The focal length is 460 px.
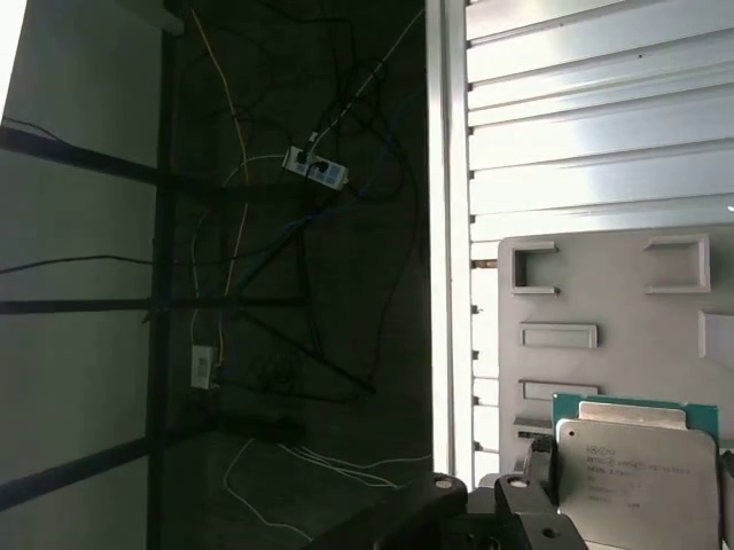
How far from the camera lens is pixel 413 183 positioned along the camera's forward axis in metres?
1.16

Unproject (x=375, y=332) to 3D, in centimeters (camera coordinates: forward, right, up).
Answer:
(118.6, 2.8, -12.8)

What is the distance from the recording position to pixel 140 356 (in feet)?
4.89

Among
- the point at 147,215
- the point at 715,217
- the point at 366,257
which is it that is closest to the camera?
the point at 715,217

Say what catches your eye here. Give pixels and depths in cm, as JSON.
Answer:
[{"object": "cpu", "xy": [638, 470], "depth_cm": 12.0}, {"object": "ribbed aluminium table", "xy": [596, 114], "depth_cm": 32.9}, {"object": "white power strip", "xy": [314, 169], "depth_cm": 126.0}, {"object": "grey fixture tray", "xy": [607, 291], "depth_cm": 31.5}]

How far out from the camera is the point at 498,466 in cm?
34.1

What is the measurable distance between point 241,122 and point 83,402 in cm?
95.5

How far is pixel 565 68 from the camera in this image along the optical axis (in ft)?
1.11

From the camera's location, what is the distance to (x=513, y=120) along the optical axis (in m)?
0.35

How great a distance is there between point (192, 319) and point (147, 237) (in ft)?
1.12

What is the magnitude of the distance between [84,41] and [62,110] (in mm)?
231

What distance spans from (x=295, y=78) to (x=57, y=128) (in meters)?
0.67

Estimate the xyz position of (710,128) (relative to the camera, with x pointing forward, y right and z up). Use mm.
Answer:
(306, 235, 106)

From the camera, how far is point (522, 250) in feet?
1.05

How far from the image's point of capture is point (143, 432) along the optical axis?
149.9 centimetres

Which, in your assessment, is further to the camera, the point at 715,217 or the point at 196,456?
the point at 196,456

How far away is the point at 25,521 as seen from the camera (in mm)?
1179

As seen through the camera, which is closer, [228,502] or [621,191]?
[621,191]
